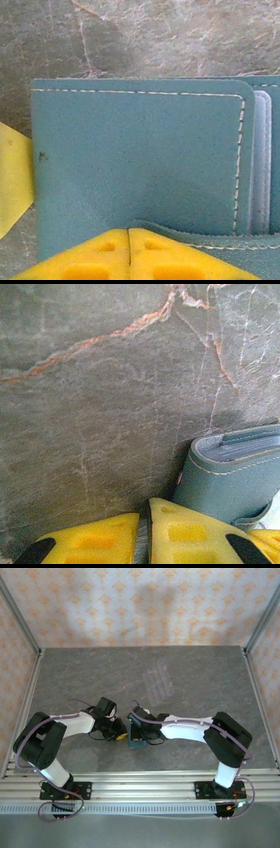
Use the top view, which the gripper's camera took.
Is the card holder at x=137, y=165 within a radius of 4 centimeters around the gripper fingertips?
Yes.
